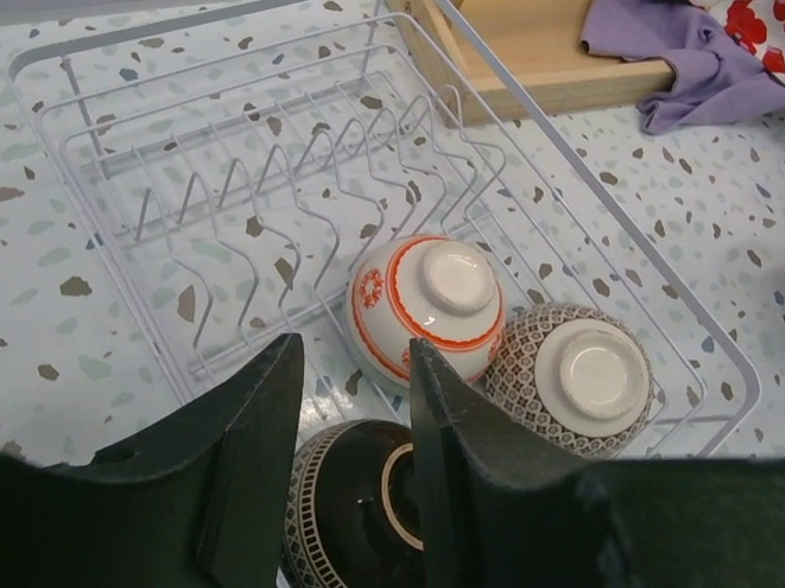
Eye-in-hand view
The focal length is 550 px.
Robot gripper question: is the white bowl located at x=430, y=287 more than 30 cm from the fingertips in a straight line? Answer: nope
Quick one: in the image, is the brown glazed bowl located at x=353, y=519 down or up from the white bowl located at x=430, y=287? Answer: down
